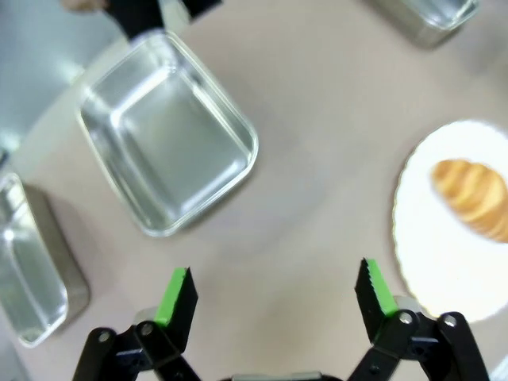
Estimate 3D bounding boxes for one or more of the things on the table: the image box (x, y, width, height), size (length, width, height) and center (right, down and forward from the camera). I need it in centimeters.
- silver metal tray: [80, 33, 178, 204]; [18.7, 13.2, 5.3]; [-9.1, -6.1, 27.5] cm

